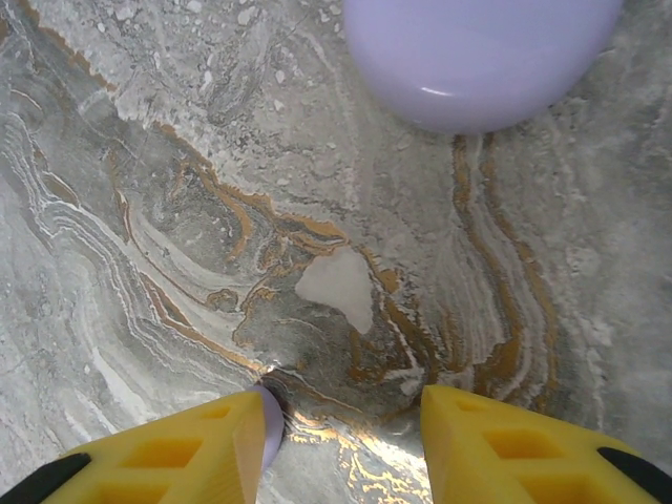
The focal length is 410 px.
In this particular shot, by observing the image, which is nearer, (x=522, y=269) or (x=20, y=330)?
(x=522, y=269)

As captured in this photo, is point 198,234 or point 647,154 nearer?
point 647,154

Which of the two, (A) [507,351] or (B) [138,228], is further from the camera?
(B) [138,228]

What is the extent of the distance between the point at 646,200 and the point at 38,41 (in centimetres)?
16.7

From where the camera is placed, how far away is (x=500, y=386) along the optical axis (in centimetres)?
9.2

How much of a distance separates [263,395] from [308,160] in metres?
0.061

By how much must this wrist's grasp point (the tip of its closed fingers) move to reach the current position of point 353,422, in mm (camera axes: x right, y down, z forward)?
(3, 8, 10)

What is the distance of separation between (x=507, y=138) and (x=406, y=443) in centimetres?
7.5

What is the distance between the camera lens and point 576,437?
0.066 m

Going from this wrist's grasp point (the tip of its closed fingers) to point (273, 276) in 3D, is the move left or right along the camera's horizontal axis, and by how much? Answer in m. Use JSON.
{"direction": "left", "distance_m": 0.018}

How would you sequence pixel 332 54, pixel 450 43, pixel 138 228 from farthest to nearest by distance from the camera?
pixel 138 228, pixel 332 54, pixel 450 43

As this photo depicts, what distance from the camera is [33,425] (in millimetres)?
139

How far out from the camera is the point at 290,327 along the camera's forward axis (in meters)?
0.107

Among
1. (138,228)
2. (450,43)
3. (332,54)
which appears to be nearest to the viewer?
(450,43)

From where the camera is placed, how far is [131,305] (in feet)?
0.399

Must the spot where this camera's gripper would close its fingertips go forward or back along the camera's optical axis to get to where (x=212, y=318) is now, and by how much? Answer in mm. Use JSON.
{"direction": "forward", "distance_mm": 20}

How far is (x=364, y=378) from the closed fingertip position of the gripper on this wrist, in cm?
1.1

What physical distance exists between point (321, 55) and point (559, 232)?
67 mm

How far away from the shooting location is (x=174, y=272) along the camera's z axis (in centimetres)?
11.6

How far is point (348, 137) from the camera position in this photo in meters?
0.098

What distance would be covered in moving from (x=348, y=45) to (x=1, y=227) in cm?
12.9

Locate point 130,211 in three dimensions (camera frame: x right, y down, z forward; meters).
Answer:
(-0.060, -0.012, 0.119)

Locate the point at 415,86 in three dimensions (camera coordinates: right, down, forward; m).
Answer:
(0.015, -0.031, 0.076)

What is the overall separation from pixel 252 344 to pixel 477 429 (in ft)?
0.204

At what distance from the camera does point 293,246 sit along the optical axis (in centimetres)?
10.4

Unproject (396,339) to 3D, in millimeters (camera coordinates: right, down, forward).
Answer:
(14, 21, 99)

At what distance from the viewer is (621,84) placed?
80mm
